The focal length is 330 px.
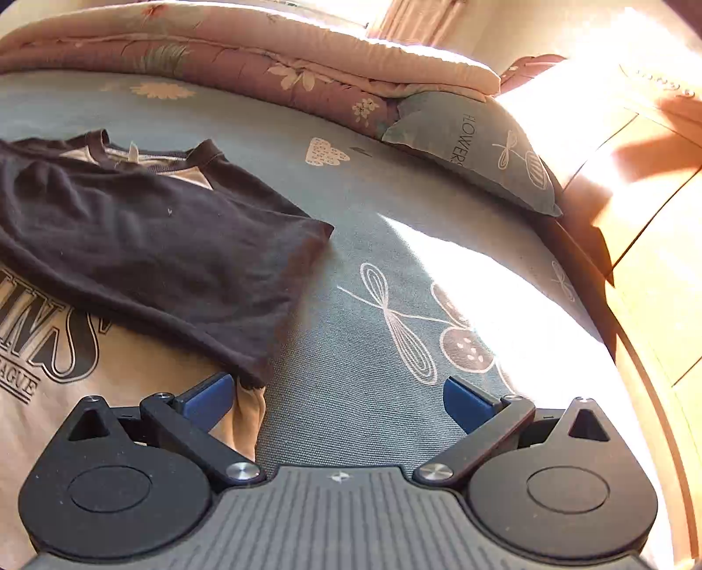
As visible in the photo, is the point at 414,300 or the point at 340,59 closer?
the point at 414,300

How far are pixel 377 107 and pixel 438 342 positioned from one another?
61.2 cm

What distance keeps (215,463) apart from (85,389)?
0.123 meters

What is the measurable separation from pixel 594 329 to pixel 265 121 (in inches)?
26.79

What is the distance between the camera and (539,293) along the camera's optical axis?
0.426m

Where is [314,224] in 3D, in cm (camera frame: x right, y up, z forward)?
(-2.4, 7.0, 29.2)

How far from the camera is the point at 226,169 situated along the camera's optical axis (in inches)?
12.00

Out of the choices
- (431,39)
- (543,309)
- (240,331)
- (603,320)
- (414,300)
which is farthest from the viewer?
(431,39)

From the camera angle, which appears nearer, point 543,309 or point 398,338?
point 398,338

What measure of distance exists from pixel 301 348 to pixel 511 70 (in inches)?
61.64

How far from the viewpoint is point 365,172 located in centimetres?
47.4

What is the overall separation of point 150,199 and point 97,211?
0.049 metres

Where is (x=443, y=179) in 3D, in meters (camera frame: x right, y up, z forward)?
(0.211, 0.252, 0.617)

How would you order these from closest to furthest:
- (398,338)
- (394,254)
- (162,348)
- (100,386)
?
1. (100,386)
2. (162,348)
3. (398,338)
4. (394,254)

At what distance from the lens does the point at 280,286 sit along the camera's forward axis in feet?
0.741

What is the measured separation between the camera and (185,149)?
0.336 meters

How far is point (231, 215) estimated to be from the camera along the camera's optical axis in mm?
249

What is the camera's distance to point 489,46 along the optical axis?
145.0 cm

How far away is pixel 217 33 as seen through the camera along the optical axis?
1.752 ft

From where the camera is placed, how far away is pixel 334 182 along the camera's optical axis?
15.99 inches

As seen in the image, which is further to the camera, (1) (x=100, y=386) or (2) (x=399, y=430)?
(2) (x=399, y=430)

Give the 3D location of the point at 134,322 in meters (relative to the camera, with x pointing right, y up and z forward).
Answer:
(-0.117, -0.012, 0.159)

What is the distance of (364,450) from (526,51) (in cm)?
186.7
